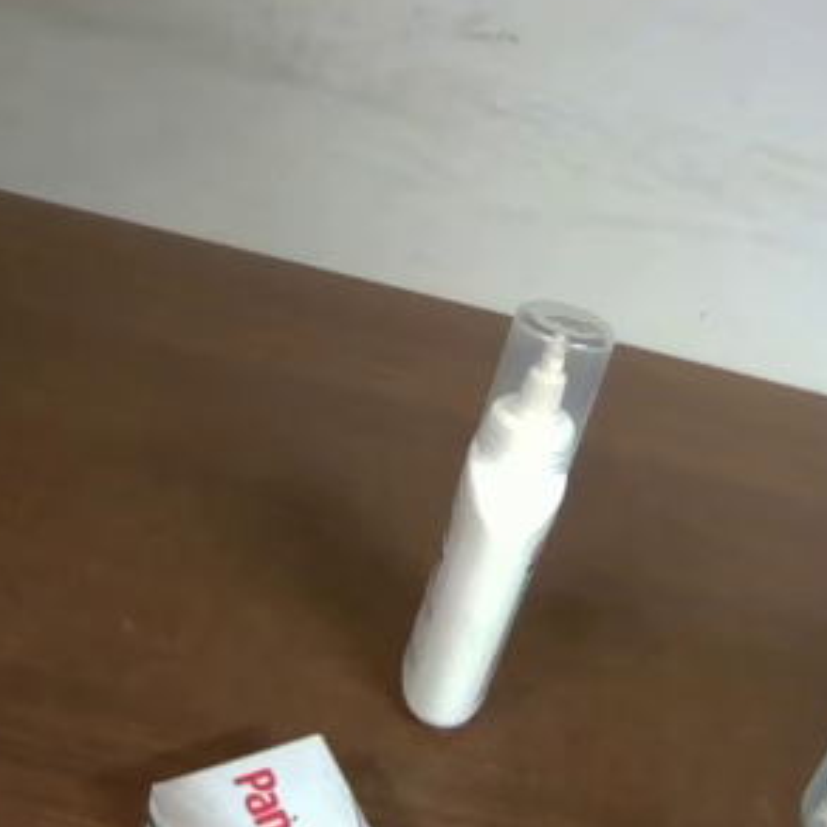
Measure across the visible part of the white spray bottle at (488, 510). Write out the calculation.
Actual size ≈ 2.8 cm
Edges: (456, 500), (547, 530)
Size in pixels = √((547 - 456)² + (530 - 500)²) = 96 px
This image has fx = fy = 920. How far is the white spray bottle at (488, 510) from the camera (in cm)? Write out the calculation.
Depth = focal length × actual size / size in pixels = 920 × 2.8 / 96 = 26.8 cm
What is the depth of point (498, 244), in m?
0.61
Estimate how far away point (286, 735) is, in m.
0.30
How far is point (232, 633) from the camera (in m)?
0.33
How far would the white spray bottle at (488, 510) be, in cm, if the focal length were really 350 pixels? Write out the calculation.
Depth = focal length × actual size / size in pixels = 350 × 2.8 / 96 = 10.2 cm
